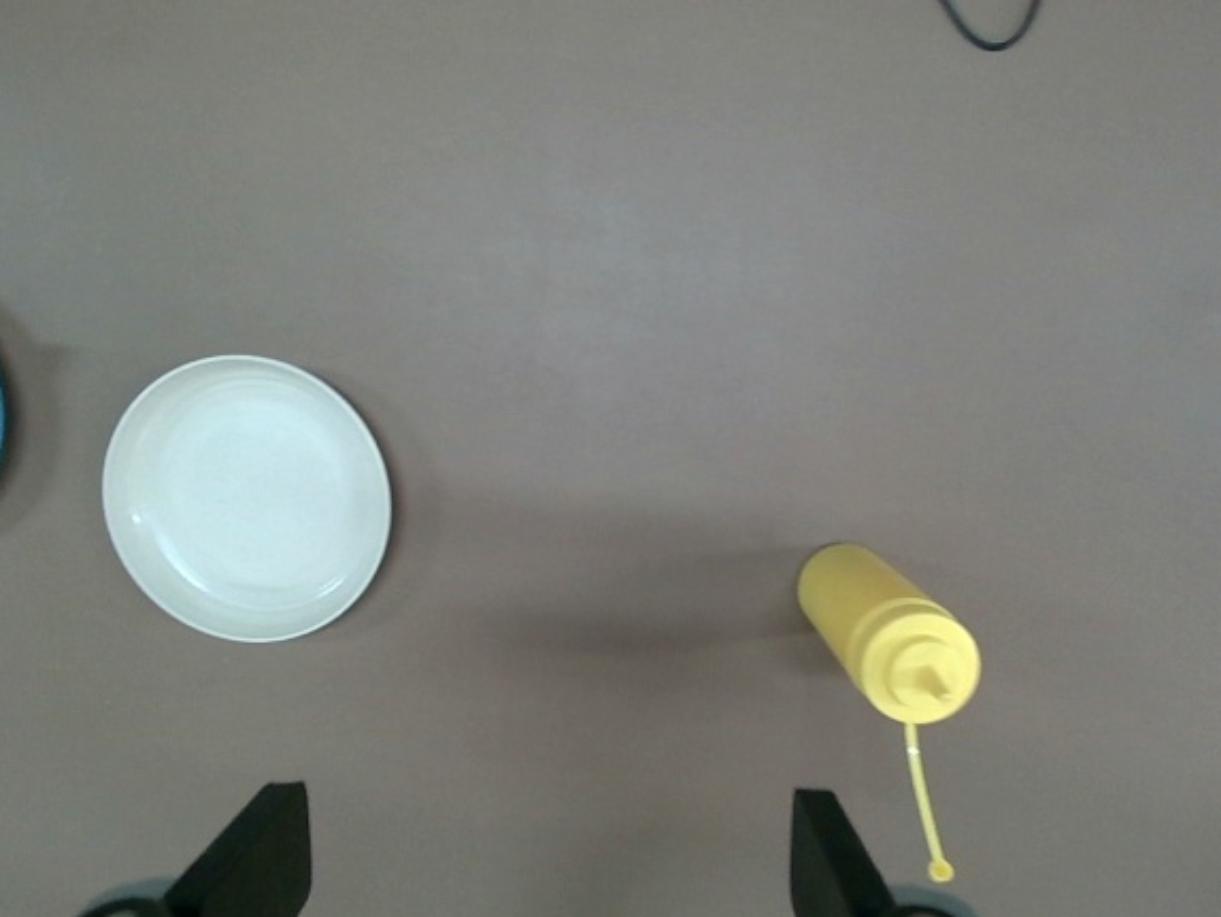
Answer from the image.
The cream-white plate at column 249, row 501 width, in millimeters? 198mm
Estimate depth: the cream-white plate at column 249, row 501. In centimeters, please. 58.0cm
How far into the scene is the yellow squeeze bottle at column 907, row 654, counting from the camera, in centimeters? 41.9cm
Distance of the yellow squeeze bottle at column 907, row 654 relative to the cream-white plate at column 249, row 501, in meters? 0.445m
